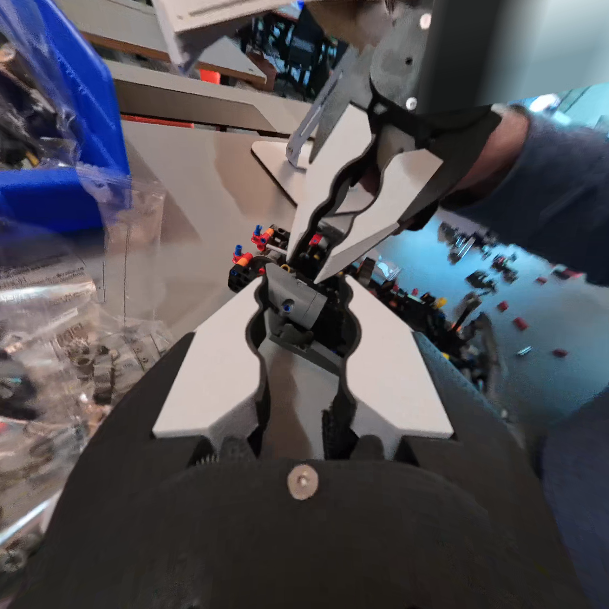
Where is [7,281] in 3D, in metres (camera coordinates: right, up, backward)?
(-0.176, 0.014, -0.151)

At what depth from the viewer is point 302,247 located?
17.6 centimetres

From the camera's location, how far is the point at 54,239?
0.151 m

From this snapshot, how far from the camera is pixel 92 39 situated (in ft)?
3.396

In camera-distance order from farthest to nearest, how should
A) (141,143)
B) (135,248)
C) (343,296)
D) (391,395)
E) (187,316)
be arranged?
(141,143) > (187,316) > (135,248) > (343,296) > (391,395)

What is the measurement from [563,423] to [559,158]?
22.1cm

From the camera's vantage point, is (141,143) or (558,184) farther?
(141,143)

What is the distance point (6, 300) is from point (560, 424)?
1.388 ft

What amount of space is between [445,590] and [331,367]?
15.3 centimetres

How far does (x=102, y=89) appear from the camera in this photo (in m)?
0.148

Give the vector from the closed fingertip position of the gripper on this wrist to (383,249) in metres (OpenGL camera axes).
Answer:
(0.099, 0.054, -0.172)

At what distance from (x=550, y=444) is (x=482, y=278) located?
8.29 inches

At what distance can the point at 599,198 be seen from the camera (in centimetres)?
20.1

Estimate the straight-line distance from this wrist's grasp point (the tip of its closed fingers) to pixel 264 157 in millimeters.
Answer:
281

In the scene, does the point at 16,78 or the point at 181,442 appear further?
the point at 16,78

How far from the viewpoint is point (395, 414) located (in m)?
0.065

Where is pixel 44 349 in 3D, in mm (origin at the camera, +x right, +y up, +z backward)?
(-136, -23, -134)

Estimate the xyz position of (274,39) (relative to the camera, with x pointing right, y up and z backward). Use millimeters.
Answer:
(-414, 3626, -3496)

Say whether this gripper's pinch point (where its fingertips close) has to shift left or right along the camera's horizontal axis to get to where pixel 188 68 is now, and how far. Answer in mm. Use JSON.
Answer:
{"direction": "left", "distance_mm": 90}

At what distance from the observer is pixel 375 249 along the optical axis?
31.6 cm

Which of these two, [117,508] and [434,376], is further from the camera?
[434,376]

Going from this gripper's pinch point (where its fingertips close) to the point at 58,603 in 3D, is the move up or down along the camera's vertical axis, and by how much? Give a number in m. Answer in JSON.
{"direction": "down", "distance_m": 0.058}

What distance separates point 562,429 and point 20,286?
1.352ft

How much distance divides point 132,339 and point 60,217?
0.318ft

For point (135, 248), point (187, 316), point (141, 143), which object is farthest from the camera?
point (141, 143)

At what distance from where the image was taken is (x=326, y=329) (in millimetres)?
191

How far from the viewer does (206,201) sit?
0.870ft
